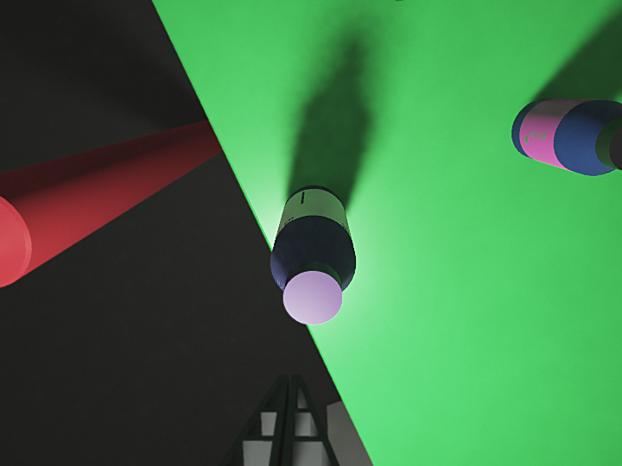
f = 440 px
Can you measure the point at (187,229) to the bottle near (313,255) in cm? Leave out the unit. 112.9
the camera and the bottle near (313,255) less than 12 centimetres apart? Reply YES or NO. NO
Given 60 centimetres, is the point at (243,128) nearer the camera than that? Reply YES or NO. YES
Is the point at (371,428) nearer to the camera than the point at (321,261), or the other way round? point at (321,261)
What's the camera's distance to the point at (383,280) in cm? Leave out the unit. 38.9
